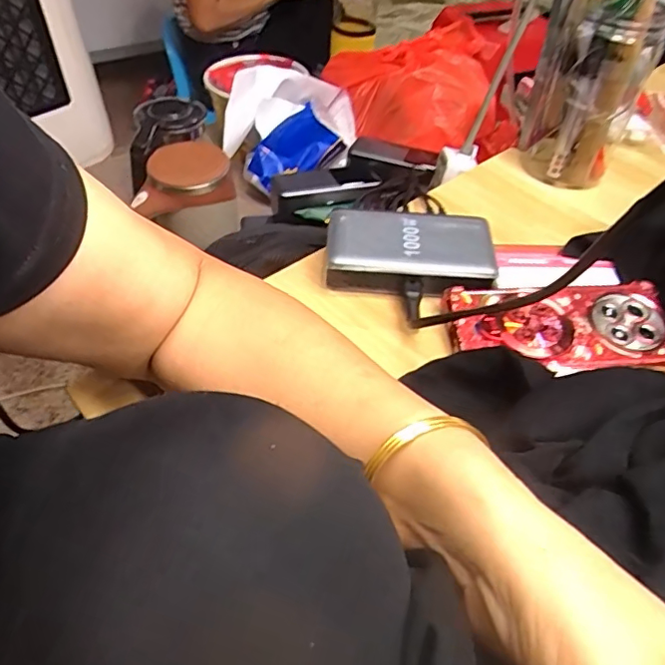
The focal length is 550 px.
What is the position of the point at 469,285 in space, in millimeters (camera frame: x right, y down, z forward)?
(102, -35, 409)

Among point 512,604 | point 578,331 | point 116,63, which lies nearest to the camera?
point 512,604

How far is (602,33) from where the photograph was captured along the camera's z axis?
0.452 metres

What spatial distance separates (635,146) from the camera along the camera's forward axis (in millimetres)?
596

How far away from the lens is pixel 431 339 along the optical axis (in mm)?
399

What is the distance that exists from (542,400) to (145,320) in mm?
215

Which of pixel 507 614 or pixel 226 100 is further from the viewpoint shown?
pixel 226 100

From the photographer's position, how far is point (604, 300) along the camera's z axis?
1.344ft

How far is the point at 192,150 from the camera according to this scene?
0.643 metres

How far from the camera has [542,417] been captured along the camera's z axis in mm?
294

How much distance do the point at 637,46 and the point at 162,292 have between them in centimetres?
42.9

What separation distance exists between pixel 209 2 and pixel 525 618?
4.531 ft

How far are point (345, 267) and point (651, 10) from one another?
12.27 inches

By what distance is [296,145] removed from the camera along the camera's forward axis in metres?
0.767

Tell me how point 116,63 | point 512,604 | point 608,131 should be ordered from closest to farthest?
point 512,604 < point 608,131 < point 116,63

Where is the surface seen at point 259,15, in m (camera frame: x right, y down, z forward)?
(-0.185, -0.811, 1.442)

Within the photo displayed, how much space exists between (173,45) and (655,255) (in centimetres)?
136.9

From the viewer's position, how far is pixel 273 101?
76.2 cm

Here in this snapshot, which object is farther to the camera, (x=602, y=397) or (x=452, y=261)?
(x=452, y=261)

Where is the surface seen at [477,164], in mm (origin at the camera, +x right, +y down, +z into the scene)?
(155, -180, 591)

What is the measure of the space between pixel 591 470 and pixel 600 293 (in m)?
0.191

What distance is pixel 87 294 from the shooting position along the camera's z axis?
24.1 centimetres
